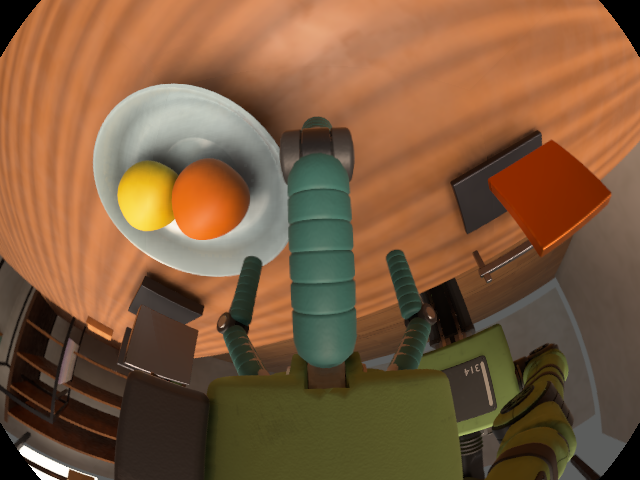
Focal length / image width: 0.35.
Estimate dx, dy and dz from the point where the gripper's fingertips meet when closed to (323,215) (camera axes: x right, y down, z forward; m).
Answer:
(-0.001, 0.004, -0.091)

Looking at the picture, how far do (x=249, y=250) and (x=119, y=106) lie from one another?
0.544ft

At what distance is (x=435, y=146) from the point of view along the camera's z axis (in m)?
0.165

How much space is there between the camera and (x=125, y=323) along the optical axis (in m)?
0.513

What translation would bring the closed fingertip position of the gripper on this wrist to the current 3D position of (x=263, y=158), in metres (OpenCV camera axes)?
(-0.044, -0.052, 0.022)

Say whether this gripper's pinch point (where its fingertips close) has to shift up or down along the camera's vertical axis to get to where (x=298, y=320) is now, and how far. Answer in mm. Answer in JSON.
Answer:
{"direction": "down", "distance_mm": 24}

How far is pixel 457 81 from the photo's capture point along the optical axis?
12.0cm

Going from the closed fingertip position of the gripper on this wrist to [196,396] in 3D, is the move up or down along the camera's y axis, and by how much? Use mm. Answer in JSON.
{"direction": "down", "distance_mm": 45}

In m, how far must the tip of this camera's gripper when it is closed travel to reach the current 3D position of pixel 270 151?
0.063

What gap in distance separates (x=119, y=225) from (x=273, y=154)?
0.166 metres

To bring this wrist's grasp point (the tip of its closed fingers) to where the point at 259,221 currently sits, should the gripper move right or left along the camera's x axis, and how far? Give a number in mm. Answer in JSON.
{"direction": "left", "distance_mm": 57}

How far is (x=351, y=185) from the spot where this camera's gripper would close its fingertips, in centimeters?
8.0

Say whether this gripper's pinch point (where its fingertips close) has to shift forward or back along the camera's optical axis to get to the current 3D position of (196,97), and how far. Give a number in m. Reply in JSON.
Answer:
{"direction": "back", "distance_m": 0.028}

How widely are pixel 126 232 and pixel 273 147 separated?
173 millimetres

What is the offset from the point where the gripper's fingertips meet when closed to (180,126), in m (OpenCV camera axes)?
(-0.108, -0.078, -0.002)

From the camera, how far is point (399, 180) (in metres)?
0.192

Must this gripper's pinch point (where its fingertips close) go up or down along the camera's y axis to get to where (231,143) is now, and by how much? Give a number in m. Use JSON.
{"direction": "up", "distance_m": 0.065}

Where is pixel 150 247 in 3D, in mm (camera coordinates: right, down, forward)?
(-172, 8, 180)

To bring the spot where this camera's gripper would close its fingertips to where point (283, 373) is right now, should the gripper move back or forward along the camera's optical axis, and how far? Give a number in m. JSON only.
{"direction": "back", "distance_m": 0.074}

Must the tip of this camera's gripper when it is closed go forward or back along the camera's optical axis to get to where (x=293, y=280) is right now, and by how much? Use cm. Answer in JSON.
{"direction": "back", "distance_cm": 8.9}
